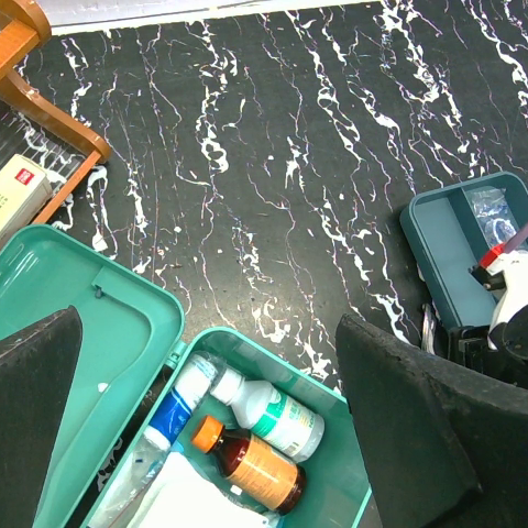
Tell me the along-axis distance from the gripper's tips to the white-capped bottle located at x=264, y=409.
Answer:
6.1 centimeters.
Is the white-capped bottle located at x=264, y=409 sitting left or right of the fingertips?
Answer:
Right.
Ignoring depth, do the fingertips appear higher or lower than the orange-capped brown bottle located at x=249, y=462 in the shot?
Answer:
Higher.
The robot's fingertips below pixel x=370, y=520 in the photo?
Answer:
No.
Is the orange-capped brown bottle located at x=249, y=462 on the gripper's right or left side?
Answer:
Right.
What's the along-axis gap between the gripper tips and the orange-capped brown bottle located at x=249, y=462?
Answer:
2.3 centimeters.
